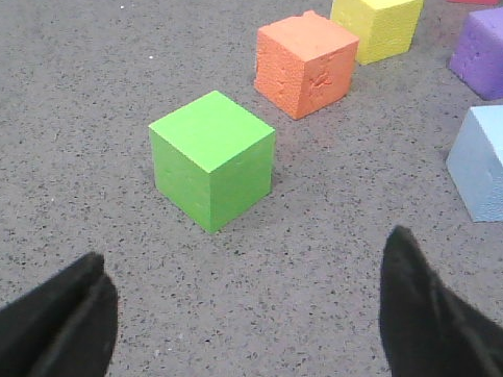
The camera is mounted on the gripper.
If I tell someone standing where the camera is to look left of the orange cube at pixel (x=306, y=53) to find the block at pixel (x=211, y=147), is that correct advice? Yes.
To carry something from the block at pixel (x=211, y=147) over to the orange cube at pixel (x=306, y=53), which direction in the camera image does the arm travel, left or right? Right.
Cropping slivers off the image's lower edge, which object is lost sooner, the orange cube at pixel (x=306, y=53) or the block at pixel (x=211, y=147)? The block.
